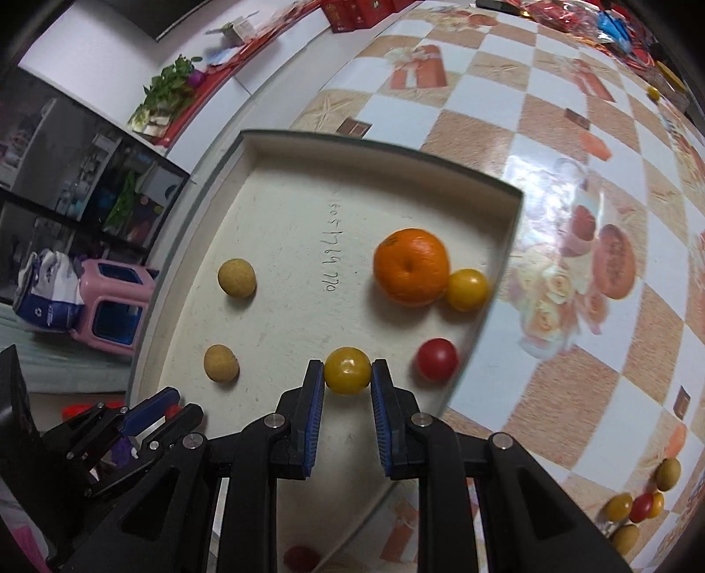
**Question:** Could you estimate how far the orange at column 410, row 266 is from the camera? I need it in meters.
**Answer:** roughly 0.119 meters

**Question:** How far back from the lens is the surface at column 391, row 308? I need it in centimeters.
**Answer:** roughly 15.1 centimeters

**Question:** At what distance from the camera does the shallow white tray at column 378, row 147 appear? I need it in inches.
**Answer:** roughly 5.5 inches

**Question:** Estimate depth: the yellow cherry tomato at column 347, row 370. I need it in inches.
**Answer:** roughly 4.4 inches

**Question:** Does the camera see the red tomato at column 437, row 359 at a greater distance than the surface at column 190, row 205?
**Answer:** no

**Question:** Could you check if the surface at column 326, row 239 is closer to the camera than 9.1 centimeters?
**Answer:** no

